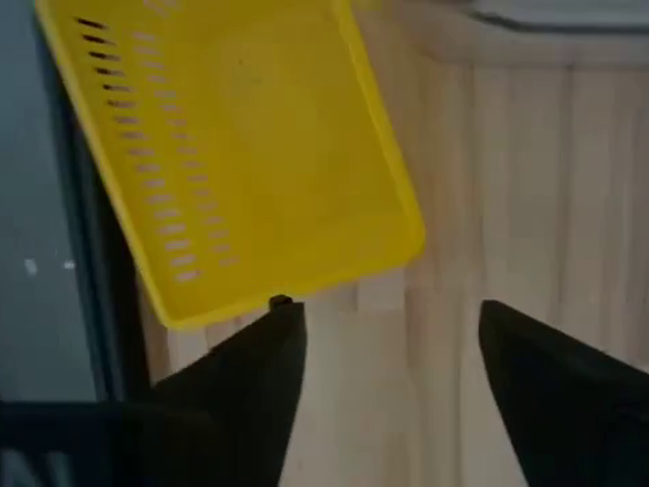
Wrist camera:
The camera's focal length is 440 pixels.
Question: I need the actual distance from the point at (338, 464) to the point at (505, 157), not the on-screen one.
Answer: Estimated: 172 mm.

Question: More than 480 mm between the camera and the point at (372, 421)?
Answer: No

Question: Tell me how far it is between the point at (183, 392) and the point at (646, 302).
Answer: Looks like 178 mm.

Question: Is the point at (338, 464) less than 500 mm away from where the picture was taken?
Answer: Yes

